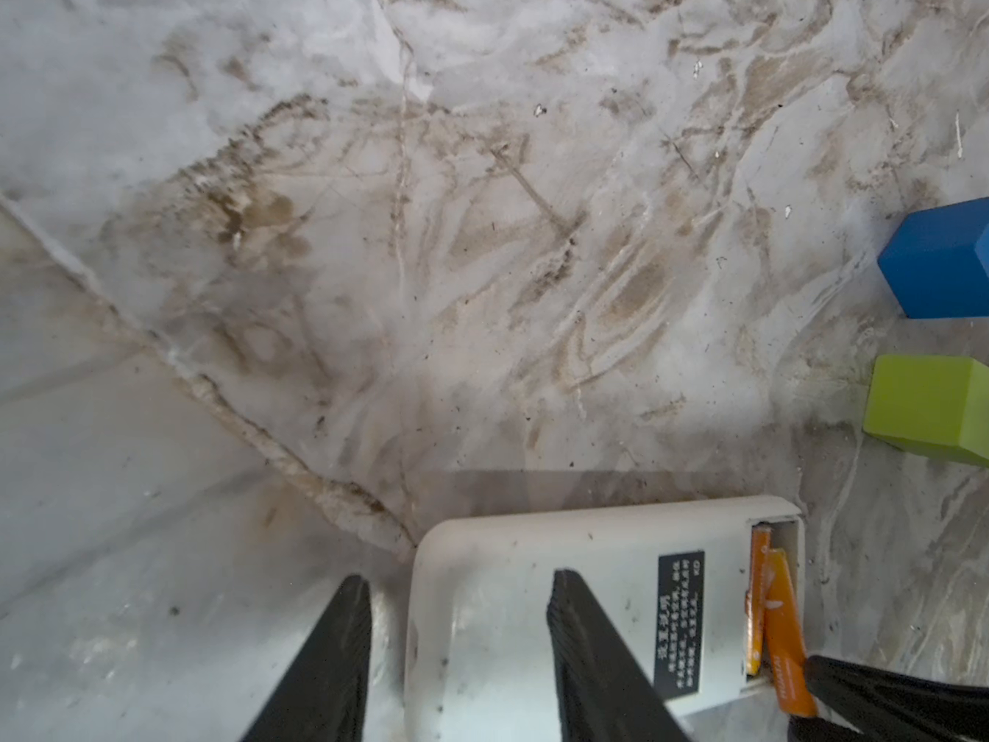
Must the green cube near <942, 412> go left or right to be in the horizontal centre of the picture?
left
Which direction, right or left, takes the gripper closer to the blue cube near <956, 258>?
right
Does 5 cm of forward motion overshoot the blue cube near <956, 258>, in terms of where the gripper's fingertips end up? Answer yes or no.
no
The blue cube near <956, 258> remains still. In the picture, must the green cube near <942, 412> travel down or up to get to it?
up
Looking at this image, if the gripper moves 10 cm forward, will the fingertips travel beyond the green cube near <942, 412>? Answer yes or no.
yes
